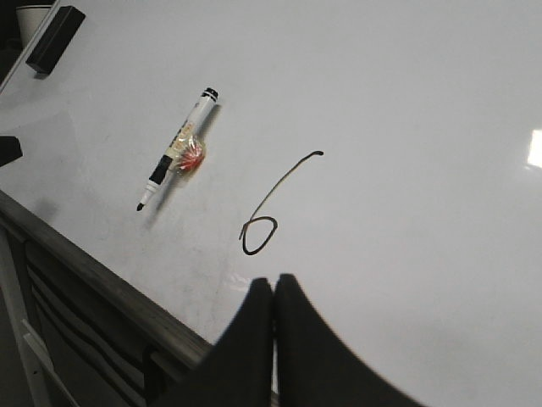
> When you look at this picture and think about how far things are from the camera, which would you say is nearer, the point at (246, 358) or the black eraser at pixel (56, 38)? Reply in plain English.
Looking at the point at (246, 358) and the black eraser at pixel (56, 38), what sits nearer the lens is the point at (246, 358).
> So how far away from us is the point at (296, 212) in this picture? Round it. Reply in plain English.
The range from the camera to the point at (296, 212) is 32 cm.
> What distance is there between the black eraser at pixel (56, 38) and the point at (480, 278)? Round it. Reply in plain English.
Straight-line distance, the black eraser at pixel (56, 38) to the point at (480, 278): 75 cm.
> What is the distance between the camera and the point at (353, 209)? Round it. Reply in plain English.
Seen from the camera, the point at (353, 209) lies at a depth of 30 cm.
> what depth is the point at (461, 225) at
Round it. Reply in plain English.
The point at (461, 225) is at a depth of 25 cm.
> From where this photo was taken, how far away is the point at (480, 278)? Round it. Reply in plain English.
From the lens, the point at (480, 278) is about 24 cm away.
